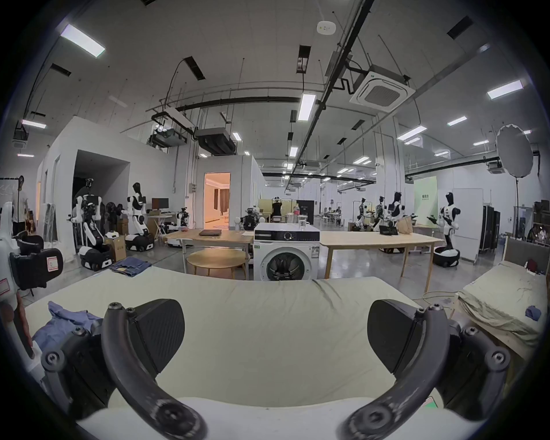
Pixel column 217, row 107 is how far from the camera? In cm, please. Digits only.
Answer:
546.2
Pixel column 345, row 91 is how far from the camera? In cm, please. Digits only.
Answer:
410.8
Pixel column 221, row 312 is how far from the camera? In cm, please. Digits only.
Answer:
63.7
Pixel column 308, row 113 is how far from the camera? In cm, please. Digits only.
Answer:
345.4
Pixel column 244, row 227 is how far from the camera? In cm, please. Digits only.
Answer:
281.1
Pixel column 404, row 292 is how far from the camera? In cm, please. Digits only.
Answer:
159.0
